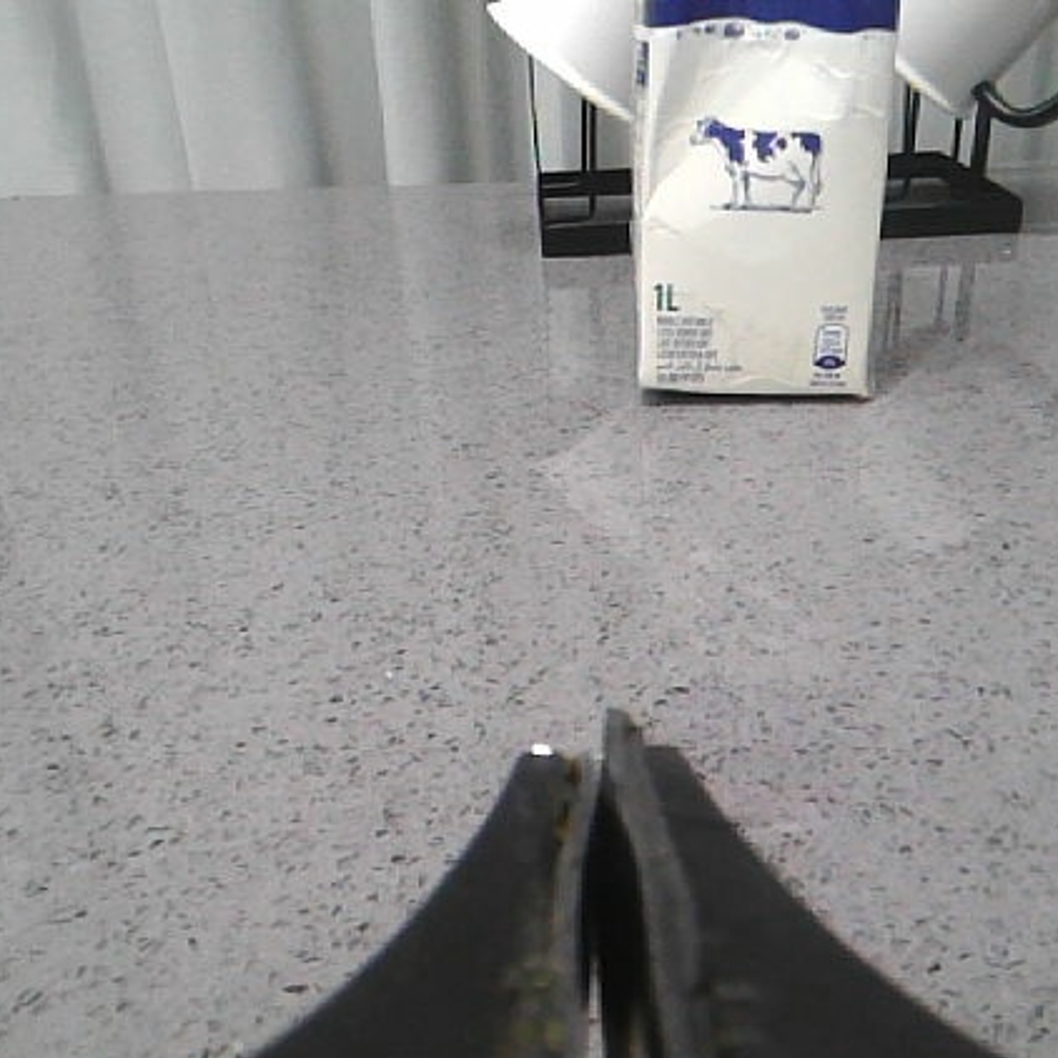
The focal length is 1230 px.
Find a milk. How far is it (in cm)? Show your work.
Position in the image: (758, 216)
Endpoints: (635, 200), (883, 200)
Span in pixels = 883 - 635 = 248 px
True span: about 7.2 cm
Depth = focal length * true span / span in pixels = 1230 * 7.2 / 248 = 35.7 cm
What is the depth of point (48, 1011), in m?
0.188
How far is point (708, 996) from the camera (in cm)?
7.0
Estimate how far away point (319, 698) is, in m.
0.258
